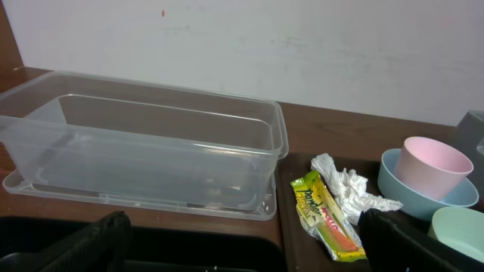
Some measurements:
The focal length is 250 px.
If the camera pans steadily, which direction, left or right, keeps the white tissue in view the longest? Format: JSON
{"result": "right"}
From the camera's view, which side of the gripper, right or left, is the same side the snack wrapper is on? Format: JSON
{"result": "right"}
